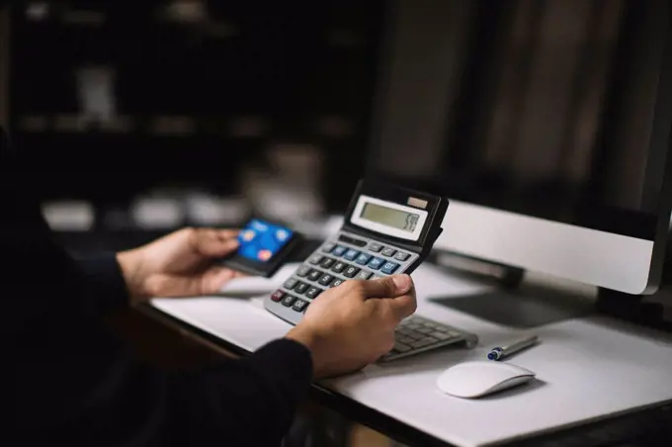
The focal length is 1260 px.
Report the depth value at the surface at 251,284.
Answer: 1.62 meters
Find the distance between the keyboard near 362,266 and the computer mouse near 481,378.
Answer: 0.22 meters
Is distance camera to the keyboard smaller than 1.1 meters?
Answer: no
How far from the camera would you say the computer mouse near 481,378 is?
Answer: 1.27 meters
What's nearer the camera in this picture, the surface at 362,349 or the surface at 9,323?
Answer: the surface at 9,323
Could you estimate how far the surface at 585,239 is from the camera?
Answer: 1.42 meters
